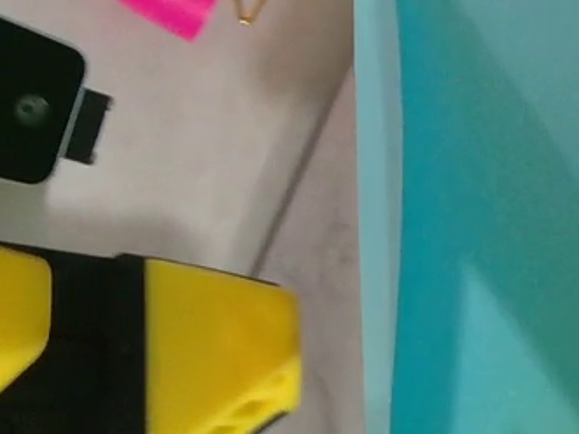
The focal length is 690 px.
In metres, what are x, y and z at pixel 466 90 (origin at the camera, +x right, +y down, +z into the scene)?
(0.027, -0.019, 0.102)

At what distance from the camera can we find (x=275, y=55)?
2.266 feet

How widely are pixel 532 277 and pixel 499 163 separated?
19mm

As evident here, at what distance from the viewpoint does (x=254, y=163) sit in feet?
2.322

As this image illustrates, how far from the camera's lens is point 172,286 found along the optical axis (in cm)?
19.1

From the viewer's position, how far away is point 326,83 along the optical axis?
2.329 ft

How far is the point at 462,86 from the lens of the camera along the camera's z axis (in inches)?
4.04

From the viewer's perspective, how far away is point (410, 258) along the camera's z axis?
106mm

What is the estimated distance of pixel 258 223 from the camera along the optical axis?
28.43 inches

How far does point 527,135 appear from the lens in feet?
0.333

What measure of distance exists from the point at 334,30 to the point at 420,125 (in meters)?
0.622

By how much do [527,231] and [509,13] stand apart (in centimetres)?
3.4

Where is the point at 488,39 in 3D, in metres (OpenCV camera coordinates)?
(0.030, -0.027, 0.102)

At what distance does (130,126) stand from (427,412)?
59.5 cm

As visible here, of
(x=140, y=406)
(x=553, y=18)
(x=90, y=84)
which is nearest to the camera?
(x=553, y=18)

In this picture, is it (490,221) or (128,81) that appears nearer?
(490,221)

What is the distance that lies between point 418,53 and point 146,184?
0.599 metres

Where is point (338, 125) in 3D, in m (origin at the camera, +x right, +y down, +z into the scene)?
(0.045, -0.081, 0.612)

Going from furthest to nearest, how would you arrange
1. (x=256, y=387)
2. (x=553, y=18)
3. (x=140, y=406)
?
(x=140, y=406) > (x=256, y=387) > (x=553, y=18)

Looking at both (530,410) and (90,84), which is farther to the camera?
(90,84)

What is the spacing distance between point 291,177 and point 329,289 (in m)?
0.232

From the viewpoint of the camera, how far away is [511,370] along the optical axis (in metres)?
0.108

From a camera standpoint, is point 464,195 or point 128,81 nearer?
point 464,195
